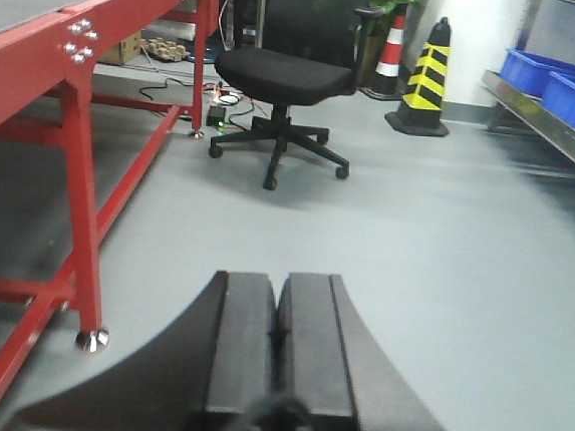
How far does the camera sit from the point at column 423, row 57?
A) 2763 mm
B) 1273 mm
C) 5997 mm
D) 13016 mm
A
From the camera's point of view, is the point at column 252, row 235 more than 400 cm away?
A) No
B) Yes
A
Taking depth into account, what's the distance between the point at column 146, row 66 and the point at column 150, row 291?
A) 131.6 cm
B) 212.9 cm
B
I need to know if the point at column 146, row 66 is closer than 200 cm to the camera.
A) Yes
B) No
B
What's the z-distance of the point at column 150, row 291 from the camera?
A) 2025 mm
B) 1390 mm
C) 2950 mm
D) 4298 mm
B
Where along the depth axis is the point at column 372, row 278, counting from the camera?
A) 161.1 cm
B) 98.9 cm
A
